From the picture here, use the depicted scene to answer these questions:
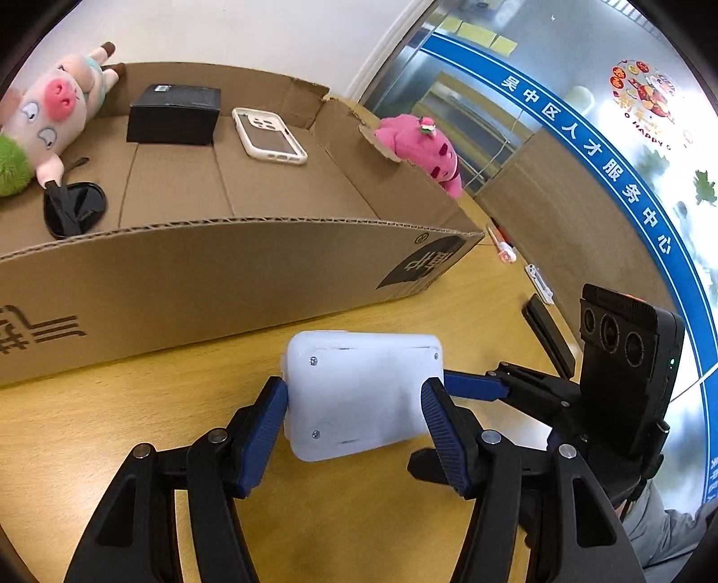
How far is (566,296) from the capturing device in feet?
1.943

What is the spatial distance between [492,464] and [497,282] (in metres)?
0.410

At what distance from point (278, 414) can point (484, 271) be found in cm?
39.4

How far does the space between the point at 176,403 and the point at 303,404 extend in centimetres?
6.5

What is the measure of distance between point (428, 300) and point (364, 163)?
0.180 meters

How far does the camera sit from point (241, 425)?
0.081 metres

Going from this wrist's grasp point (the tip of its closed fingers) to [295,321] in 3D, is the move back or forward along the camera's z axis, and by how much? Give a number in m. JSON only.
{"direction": "forward", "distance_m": 0.042}

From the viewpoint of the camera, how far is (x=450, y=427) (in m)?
0.082

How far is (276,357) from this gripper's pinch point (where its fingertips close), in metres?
0.050

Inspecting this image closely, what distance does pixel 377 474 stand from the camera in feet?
0.460

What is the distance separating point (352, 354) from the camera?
132 mm

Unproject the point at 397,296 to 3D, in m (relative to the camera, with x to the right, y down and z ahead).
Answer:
(0.035, -0.011, 0.224)

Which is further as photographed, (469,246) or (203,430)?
(469,246)

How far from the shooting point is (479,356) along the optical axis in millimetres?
260

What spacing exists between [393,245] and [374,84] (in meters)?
1.042

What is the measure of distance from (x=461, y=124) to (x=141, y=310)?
3.080ft

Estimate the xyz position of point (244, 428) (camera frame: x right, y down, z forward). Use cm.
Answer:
(-3.7, 3.9, 8.0)

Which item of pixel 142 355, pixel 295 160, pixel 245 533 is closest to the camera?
pixel 245 533

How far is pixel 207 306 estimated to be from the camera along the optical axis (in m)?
0.105

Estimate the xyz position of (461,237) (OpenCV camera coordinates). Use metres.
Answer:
(0.073, -0.050, 0.176)

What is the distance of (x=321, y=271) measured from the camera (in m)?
0.128

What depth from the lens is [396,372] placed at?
0.145m

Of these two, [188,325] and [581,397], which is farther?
[581,397]

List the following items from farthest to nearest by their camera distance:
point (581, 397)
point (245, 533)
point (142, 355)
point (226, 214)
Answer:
1. point (226, 214)
2. point (581, 397)
3. point (142, 355)
4. point (245, 533)

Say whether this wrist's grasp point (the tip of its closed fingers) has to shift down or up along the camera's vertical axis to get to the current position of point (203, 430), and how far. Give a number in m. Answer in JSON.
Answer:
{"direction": "down", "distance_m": 0.023}

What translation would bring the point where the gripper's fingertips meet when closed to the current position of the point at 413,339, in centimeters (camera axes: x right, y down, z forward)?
(3.4, -1.8, 2.7)

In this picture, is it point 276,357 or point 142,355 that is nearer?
point 142,355
